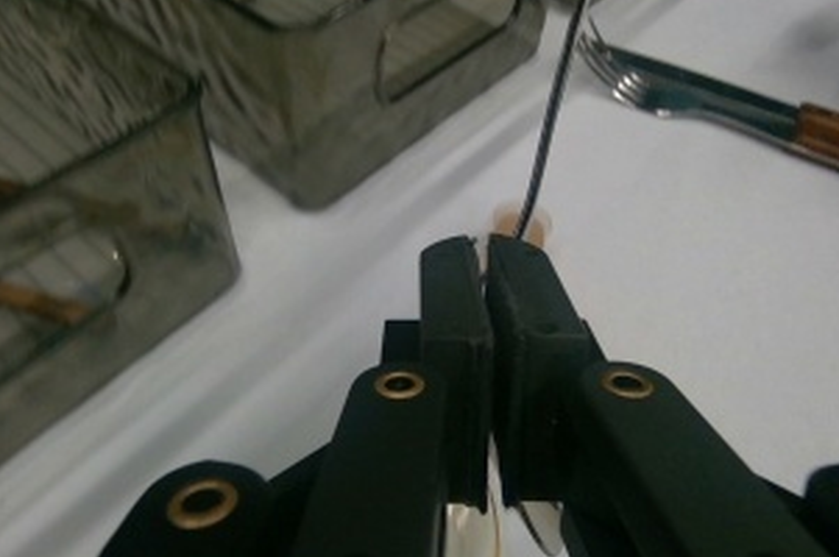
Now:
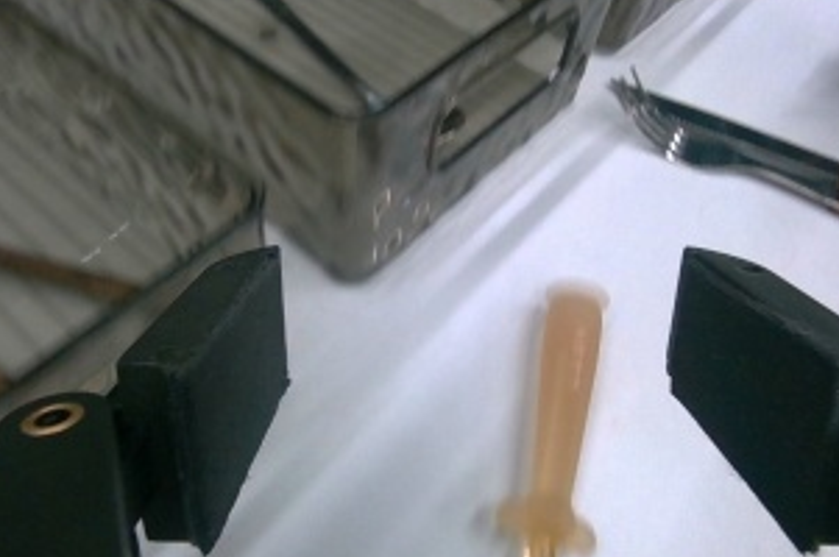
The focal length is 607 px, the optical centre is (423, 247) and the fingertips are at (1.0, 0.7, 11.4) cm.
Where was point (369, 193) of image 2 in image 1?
[315, 113]
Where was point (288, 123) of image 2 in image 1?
[238, 46]
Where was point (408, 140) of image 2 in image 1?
[351, 63]
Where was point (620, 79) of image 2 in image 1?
[581, 33]
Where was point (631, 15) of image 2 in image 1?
out of view
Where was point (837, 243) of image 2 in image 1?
[791, 181]
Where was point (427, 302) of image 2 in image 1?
[383, 227]
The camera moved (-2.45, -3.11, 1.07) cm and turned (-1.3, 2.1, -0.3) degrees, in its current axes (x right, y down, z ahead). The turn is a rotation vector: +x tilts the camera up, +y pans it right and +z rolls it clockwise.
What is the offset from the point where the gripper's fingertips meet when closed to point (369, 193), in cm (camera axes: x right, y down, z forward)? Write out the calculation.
Same point in image 1: (315, 113)
Lens distortion: small
With the camera's turn undone = (315, 113) rotated by (1.3, -2.1, 0.3) degrees = (292, 97)
Parallax in y = 97 − 193 = -96 px
Pixels from centre = 97 − 247 = -150 px
Depth = (focal length × move down − pixels from centre × move ahead) ÷ parallax = (607 × (-3.11) − (-150) × 1.07) ÷ (-96) = (-1887.77 − (-160.5)) ÷ (-96) = -1727.27 ÷ (-96) = 18.0 cm
Right of the camera = (x − centre x) × depth ÷ focal length = (369 − 423) × 18.0 ÷ 607 = -1.6 cm
Down from the camera = (y − centre y) × depth ÷ focal length = (193 − 247) × 18.0 ÷ 607 = -1.6 cm
Offset = (right, down, depth) − fingertips = (-1.6, -1.6, 18.0) − (1.0, 0.7, 11.4) = (-2.6, -2.3, 6.6) cm
Between the fingers? no
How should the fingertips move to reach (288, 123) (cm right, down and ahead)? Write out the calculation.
Same point in image 1: (238, 46)
Lens distortion: small
With the camera's turn undone = (238, 46) rotated by (1.3, -2.1, 0.3) degrees = (213, 27)
Parallax in y = 27 − 123 = -96 px
Pixels from centre = 27 − 247 = -220 px
Depth = (focal length × move down − pixels from centre × move ahead) ÷ parallax = (607 × (-3.11) − (-220) × 1.07) ÷ (-96) = (-1887.77 − (-235.4)) ÷ (-96) = -1652.37 ÷ (-96) = 17.2 cm
Right of the camera = (x − centre x) × depth ÷ focal length = (288 − 423) × 17.2 ÷ 607 = -3.8 cm
Down from the camera = (y − centre y) × depth ÷ focal length = (123 − 247) × 17.2 ÷ 607 = -3.5 cm
Offset = (right, down, depth) − fingertips = (-3.8, -3.5, 17.2) − (1.0, 0.7, 11.4) = (-4.8, -4.2, 5.8) cm
Between the fingers? no
